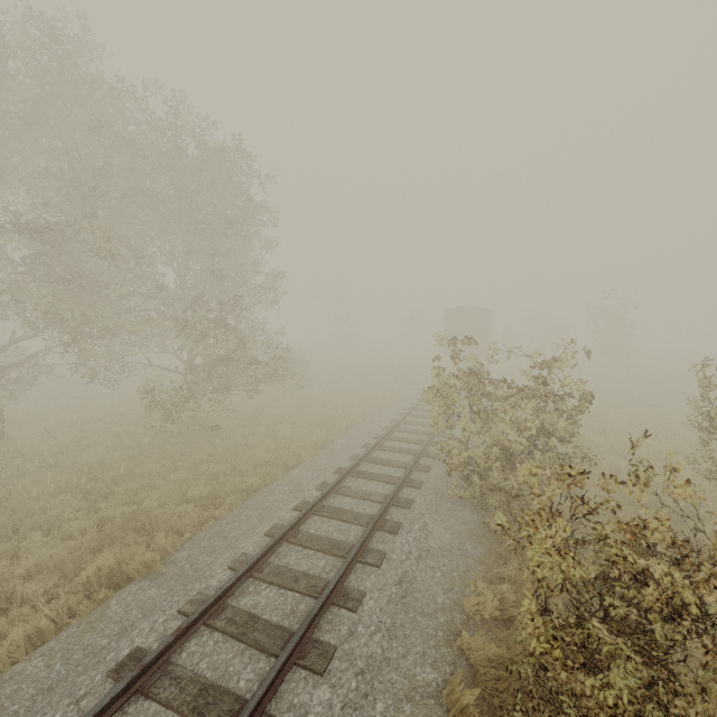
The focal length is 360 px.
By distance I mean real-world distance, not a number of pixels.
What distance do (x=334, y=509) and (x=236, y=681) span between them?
3945 mm

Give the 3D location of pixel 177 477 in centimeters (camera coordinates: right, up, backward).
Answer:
(-545, -359, -1080)

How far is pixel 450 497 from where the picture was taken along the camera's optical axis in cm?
822

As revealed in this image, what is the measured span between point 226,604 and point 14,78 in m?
15.8

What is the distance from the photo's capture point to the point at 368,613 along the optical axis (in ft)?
17.8

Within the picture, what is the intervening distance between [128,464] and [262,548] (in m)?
7.85

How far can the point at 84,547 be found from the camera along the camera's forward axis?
23.5 feet

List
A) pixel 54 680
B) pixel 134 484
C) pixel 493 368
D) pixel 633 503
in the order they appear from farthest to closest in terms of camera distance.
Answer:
pixel 493 368 → pixel 134 484 → pixel 633 503 → pixel 54 680

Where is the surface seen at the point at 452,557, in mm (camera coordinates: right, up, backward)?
(1794, -3813, -6875)

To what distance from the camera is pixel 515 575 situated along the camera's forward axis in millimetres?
6875

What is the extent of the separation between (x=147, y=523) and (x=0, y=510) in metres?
4.18

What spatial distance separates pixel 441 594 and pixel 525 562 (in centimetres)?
209

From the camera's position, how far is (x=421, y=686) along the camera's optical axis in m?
4.50

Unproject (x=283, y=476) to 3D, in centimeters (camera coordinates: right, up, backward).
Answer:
(-217, -344, -1043)

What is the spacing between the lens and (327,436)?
1458 cm

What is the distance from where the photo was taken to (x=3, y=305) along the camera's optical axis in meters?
11.5

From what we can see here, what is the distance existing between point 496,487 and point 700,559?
437cm

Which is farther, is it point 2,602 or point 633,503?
point 633,503

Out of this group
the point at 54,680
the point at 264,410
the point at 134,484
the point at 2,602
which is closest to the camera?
the point at 54,680

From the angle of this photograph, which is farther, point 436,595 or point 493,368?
point 493,368

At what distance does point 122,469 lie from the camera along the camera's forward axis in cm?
1091

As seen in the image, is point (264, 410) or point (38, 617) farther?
point (264, 410)

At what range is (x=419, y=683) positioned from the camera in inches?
178
